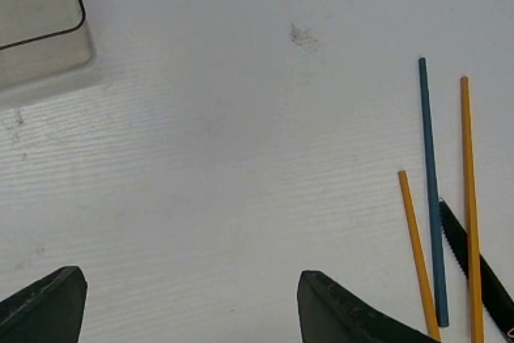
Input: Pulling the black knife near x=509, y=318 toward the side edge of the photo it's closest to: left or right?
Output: right
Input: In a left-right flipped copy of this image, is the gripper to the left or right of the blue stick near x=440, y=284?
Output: right
